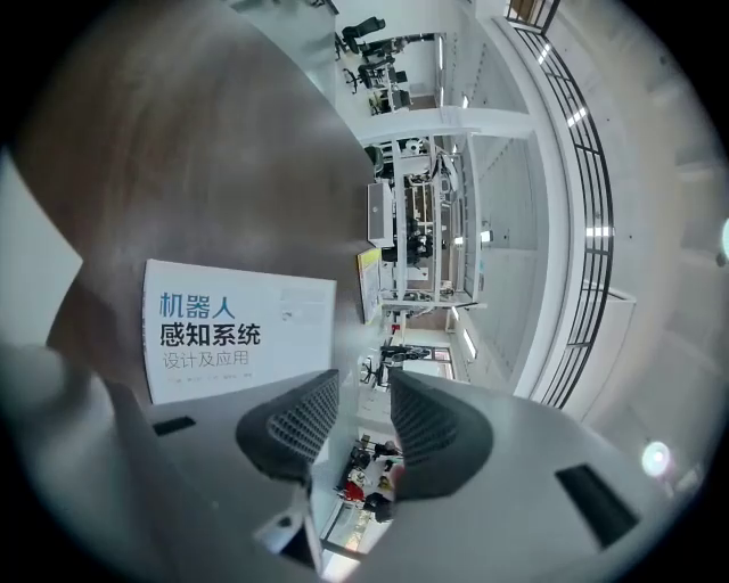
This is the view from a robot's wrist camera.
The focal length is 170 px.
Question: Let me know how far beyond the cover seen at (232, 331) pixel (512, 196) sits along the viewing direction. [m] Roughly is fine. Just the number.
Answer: 2.0

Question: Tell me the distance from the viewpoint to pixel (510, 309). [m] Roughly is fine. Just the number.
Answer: 2.4

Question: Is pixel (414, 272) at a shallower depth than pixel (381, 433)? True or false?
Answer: False

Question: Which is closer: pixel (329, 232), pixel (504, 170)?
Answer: pixel (329, 232)

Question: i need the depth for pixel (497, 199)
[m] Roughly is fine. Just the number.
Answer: 2.6

